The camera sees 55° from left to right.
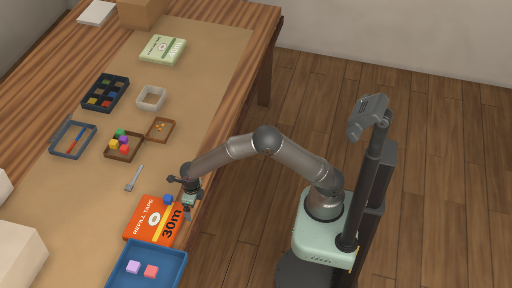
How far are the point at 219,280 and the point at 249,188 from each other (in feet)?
2.128

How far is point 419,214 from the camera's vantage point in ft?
9.822

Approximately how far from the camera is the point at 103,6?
9.849 ft

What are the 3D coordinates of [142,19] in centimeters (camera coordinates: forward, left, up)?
(281.0, 65.1, 71.4)

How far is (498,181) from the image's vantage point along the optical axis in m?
3.183

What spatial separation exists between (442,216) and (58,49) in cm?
245.6

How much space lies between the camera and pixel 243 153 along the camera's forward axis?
1.625 meters

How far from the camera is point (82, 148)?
2.222 meters

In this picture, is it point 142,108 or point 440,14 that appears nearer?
point 142,108

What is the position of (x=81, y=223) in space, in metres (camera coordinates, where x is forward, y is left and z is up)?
(1.976, 0.704, -0.321)

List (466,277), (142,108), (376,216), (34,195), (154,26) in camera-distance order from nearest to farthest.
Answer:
1. (376,216)
2. (34,195)
3. (142,108)
4. (466,277)
5. (154,26)

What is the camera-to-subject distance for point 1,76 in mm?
3751

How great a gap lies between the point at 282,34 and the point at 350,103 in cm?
84.2

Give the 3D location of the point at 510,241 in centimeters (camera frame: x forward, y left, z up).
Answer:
(288.0, -149.6, -57.3)

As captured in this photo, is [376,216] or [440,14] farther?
[440,14]

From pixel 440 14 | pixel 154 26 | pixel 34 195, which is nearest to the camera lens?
pixel 34 195

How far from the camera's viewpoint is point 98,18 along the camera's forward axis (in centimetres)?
291.4

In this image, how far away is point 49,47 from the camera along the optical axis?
2.753 m

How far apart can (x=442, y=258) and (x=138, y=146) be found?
1.810 meters

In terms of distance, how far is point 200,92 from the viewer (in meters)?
2.524

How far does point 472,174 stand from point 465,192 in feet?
0.568

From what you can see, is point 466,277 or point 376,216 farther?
point 466,277

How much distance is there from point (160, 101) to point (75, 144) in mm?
449
